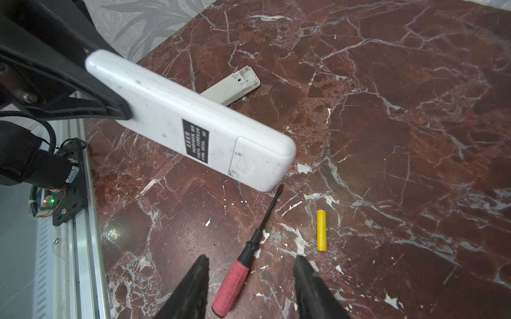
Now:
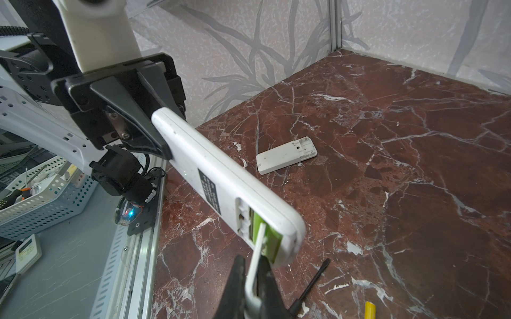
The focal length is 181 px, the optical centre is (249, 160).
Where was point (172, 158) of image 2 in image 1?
moved
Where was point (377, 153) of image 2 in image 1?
[318, 71]
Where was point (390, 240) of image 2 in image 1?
[334, 152]
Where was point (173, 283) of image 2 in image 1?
[126, 257]
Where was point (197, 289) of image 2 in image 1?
[155, 253]
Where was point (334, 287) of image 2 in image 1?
[290, 207]
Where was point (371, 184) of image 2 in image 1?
[315, 104]
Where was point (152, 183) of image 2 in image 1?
[71, 159]
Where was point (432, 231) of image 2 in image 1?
[367, 134]
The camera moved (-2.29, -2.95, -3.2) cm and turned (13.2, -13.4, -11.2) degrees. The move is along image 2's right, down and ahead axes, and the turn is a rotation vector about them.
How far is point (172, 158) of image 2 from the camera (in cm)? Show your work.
Same point in image 1: it moved, so can't triangulate
Estimated depth ≈ 14.2 cm
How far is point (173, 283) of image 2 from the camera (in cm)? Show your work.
Same point in image 1: (126, 257)
Lens distortion: small, but non-square pixels can throw off triangulation
Estimated depth ≈ 32.1 cm
